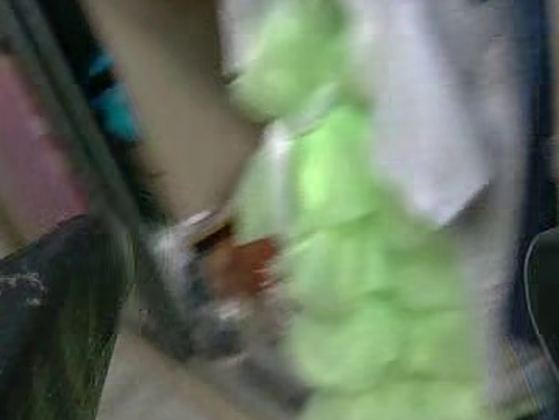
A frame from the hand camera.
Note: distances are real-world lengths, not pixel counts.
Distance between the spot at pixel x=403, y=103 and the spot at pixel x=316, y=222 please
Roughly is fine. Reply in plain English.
I'd say 212 millimetres.
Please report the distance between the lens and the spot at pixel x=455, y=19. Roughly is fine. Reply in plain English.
468 millimetres or so.
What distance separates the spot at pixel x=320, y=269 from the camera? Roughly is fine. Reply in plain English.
Estimated at 658 millimetres.
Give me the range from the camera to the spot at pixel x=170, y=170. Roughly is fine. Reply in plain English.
1010 millimetres.
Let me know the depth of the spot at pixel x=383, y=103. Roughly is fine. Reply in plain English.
506 millimetres or so.
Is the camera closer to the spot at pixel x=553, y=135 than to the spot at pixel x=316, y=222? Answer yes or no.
yes
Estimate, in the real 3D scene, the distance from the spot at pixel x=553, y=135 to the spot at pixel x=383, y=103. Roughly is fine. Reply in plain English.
Roughly 202 millimetres.
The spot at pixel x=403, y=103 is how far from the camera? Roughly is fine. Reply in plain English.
Roughly 485 millimetres.
